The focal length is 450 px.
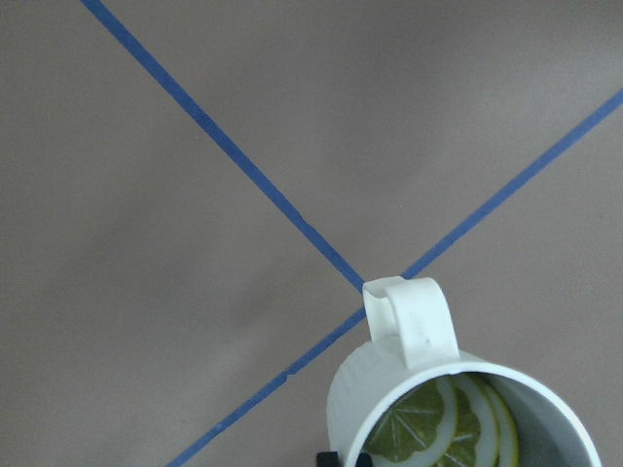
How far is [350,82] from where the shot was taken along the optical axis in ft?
1.091

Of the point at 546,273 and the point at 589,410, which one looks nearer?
the point at 546,273

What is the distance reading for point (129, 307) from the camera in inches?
14.61

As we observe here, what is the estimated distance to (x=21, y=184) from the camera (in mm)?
338

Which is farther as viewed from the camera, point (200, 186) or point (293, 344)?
point (293, 344)

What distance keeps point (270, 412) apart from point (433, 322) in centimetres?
29.3

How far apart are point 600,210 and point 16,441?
542 mm

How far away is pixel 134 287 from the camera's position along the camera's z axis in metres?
0.367

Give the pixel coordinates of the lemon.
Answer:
(427, 428)

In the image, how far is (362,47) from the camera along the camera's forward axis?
326 mm

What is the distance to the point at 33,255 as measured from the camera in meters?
0.353

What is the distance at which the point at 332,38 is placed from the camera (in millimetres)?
323

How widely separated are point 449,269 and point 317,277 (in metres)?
0.111

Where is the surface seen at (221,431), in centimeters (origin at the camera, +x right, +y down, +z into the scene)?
(-8.2, 17.7, 41.0)

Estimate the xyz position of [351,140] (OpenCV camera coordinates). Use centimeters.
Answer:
(3.0, -7.3, 34.5)

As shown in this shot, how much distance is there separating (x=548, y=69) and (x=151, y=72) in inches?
11.51

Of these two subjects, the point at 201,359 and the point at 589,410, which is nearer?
the point at 201,359

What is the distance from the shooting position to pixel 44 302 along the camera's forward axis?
1.197 feet
